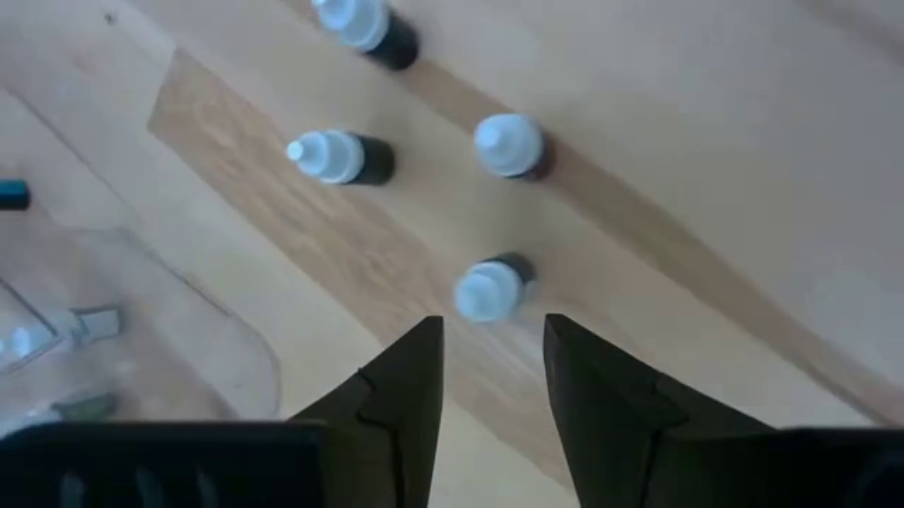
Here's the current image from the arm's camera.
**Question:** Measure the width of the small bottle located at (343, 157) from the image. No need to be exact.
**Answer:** 2 cm

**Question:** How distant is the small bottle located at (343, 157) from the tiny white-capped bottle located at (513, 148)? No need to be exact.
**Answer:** 6 cm

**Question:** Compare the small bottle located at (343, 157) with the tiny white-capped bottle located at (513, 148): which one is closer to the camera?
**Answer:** the tiny white-capped bottle

